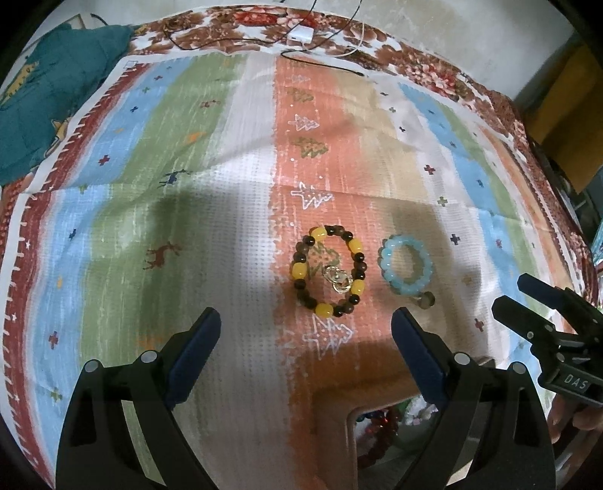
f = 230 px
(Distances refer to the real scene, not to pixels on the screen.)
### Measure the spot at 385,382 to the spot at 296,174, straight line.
22.0 cm.

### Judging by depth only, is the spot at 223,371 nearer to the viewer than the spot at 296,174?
Yep.

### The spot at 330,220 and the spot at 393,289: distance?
9.3 cm.

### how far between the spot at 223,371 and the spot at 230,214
13.6 cm.

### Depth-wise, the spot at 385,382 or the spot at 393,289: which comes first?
The spot at 385,382.

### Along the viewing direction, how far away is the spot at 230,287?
17.9 cm.

